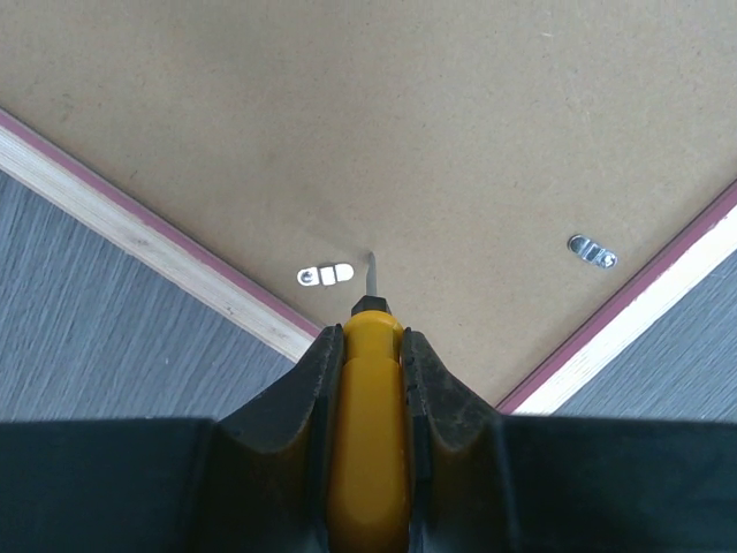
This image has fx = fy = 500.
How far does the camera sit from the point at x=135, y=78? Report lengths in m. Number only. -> 0.186
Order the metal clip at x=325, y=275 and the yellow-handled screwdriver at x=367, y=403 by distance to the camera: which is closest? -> yellow-handled screwdriver
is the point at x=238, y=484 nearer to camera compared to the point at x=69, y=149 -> yep
